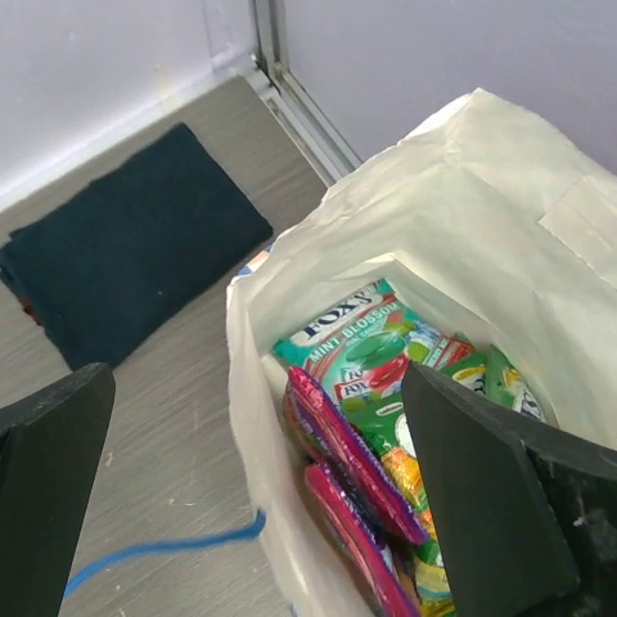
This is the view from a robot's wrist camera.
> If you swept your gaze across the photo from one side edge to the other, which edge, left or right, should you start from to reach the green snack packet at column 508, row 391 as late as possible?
Left.
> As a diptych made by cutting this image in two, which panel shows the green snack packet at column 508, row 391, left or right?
Right.
